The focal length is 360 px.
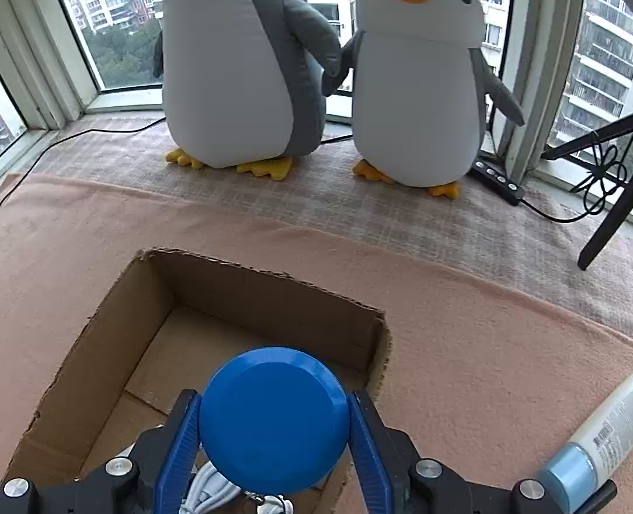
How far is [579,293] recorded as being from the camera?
0.256 meters

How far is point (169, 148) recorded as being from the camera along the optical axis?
1.339ft

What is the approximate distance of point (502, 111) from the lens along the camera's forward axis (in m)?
0.261

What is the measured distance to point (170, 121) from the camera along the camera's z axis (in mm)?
343

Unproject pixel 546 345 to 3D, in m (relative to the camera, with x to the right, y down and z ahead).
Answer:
(0.176, 0.059, 0.228)

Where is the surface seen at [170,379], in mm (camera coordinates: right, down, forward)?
(-97, 81, 216)

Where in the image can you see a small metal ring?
(271, 513)

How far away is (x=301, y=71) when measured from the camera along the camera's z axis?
0.978ft

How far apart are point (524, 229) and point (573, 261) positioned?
58 millimetres

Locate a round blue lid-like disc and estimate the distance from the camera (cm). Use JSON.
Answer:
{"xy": [276, 420], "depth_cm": 10.0}

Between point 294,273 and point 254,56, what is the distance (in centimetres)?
19.0

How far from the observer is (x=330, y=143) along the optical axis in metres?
0.389

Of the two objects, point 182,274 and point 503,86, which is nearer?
point 182,274

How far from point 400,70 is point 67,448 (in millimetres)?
361

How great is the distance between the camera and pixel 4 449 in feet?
0.585

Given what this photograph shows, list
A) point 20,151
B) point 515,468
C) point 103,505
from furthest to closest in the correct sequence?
point 20,151 → point 515,468 → point 103,505

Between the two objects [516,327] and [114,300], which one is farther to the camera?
[516,327]

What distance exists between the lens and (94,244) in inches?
12.23

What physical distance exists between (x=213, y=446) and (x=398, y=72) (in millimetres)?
276
